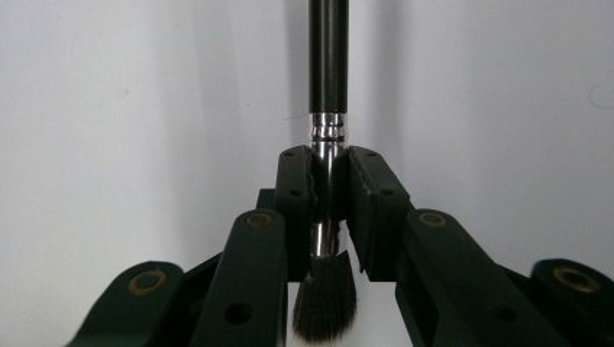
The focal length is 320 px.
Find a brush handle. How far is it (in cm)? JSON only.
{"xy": [325, 75], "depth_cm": 8.6}
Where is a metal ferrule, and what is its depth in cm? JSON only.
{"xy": [329, 126], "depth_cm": 8.8}
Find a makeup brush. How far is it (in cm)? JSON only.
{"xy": [325, 305], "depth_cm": 8.8}
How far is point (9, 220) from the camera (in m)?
0.17
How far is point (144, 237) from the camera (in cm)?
16.1
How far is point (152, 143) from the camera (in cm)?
15.6
